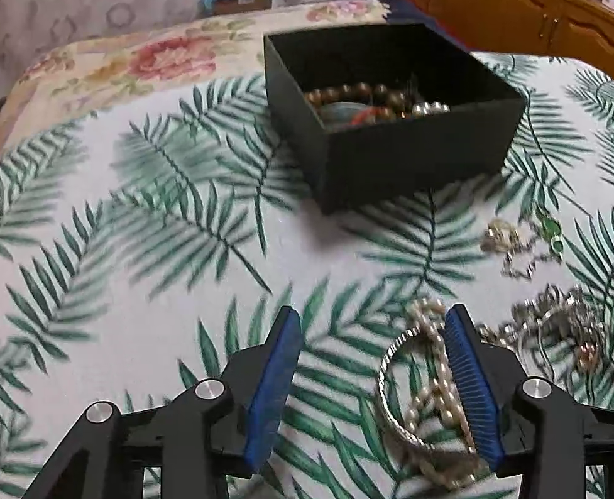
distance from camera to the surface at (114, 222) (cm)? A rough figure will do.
Its depth is about 21 cm.

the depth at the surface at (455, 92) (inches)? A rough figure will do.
Close to 10 in.

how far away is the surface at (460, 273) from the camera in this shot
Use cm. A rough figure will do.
It's about 18 cm away.

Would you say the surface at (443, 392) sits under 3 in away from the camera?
No.

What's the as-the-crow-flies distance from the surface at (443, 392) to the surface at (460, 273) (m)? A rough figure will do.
The distance is about 0.07 m.

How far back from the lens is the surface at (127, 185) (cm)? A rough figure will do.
I'd say 23 cm.

